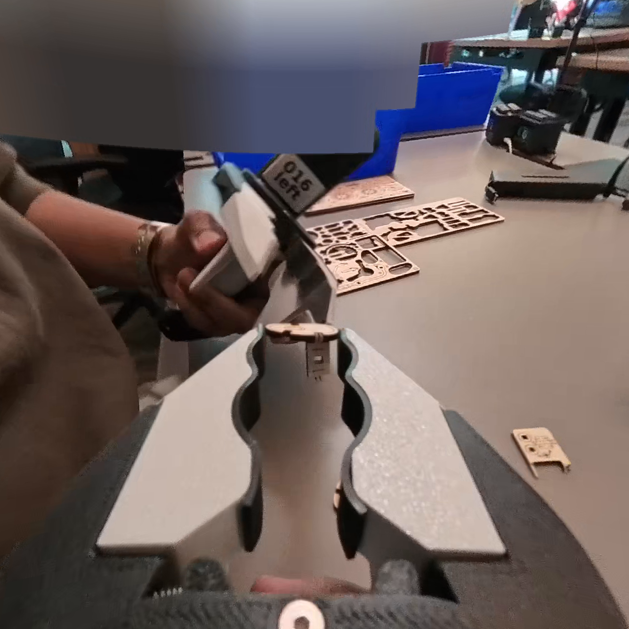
Distance of the small flat wooden plate at (541, 447) from the lens? [centimeters] A rough figure will do. Reply in plain English.
Its depth is about 22 centimeters.

Give me the range from the camera to pixel (108, 300). [centimeters] A rough figure will do. Reply in plain English.
About 163 centimeters from the camera.

What's the camera's distance to the blue bin at (453, 92)? [centimeters] A rough figure will do. Reply in plain English.
I'd say 88 centimeters.

Which one's further back, pixel (582, 410) or pixel (422, 143)? Reply in plain English.
Pixel (422, 143), it's more distant.

In this photo, does pixel (581, 278) lie less than 30 centimeters from the point the shot was taken from?
No

What's the camera's distance to pixel (287, 480)? [centimeters] A rough figure will do. Reply in plain English.
21 centimeters from the camera.

